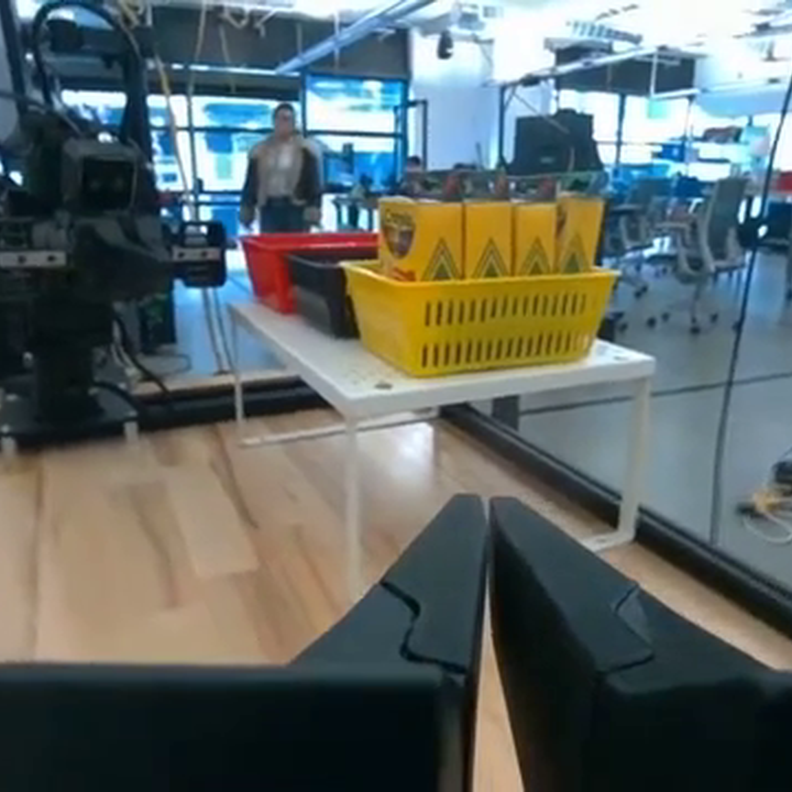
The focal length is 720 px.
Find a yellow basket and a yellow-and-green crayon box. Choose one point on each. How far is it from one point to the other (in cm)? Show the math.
Yellow basket: at (445, 328), depth ≈ 40.7 cm
Yellow-and-green crayon box: at (533, 216), depth ≈ 42.6 cm
Difference in the image plane ≈ 8.7 cm
Depth difference = 42.6 - 40.7 = 1.9 cm
Distance = sqrt(difference in the image plane^2 + depth difference^2) = sqrt(8.7^2 + 1.9^2) = 8.9 cm
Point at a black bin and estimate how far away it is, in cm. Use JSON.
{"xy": [324, 317], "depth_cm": 51.9}
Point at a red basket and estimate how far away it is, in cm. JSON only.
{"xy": [265, 245], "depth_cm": 61.0}
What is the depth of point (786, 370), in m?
4.117
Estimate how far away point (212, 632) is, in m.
0.409
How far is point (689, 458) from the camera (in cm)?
293.8
